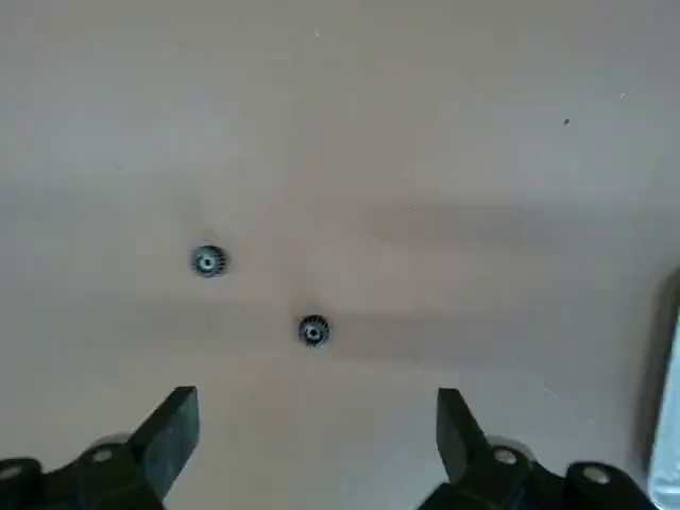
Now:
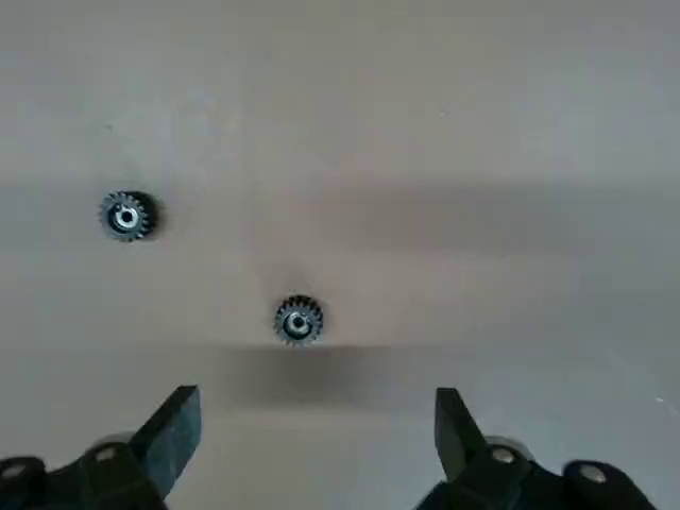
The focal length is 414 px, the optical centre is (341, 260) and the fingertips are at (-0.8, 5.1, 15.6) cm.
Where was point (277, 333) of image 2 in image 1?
[300, 339]
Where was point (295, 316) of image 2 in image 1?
[311, 329]
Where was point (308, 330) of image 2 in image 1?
[320, 337]
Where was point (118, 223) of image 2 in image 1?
[202, 266]
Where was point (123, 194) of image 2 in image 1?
[204, 248]
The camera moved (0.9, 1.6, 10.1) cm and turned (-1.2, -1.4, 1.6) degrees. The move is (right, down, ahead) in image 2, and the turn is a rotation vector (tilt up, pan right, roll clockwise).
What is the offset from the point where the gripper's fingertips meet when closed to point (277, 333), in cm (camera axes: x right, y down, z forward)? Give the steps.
In image 1: (300, 339)
Lens distortion: small
With the camera's turn undone = (300, 339) rotated by (1.2, 1.4, -1.6) degrees = (312, 331)
Parallax in x = 312 − 277 = 35 px
Pixels from centre = 312 − 341 = -29 px
Depth = (focal length × move right − pixels from centre × move ahead) / parallax = (414 × 0.9 − (-29) × 10.1) / 35 = (372.6 − (-292.9)) / 35 = 665.5 / 35 = 19.0 cm
Right of the camera = (x − centre x) × depth / focal length = (277 − 341) × 19.0 / 414 = -2.9 cm
Down from the camera = (y − centre y) × depth / focal length = (333 − 260) × 19.0 / 414 = 3.4 cm
From the fingertips = (right, down, depth) − fingertips = (-2.9, 3.4, 19.0) − (-0.8, 5.1, 15.6) = (-2.1, -1.7, 3.4) cm
Would the fingertips close on that exact spot? no
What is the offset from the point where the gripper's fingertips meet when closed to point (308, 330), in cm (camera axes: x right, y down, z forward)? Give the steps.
In image 1: (320, 337)
Lens distortion: small
With the camera's turn undone = (320, 337) rotated by (1.2, 1.4, -1.6) degrees = (332, 328)
Parallax in x = 332 − 308 = 24 px
Pixels from centre = 332 − 341 = -9 px
Depth = (focal length × move right − pixels from centre × move ahead) / parallax = (414 × 0.9 − (-9) × 10.1) / 24 = (372.6 − (-90.9)) / 24 = 463.5 / 24 = 19.3 cm
Right of the camera = (x − centre x) × depth / focal length = (308 − 341) × 19.3 / 414 = -1.5 cm
Down from the camera = (y − centre y) × depth / focal length = (330 − 260) × 19.3 / 414 = 3.3 cm
From the fingertips = (right, down, depth) − fingertips = (-1.5, 3.3, 19.3) − (-0.8, 5.1, 15.6) = (-0.7, -1.8, 3.7) cm
Would the fingertips close on that exact spot? no
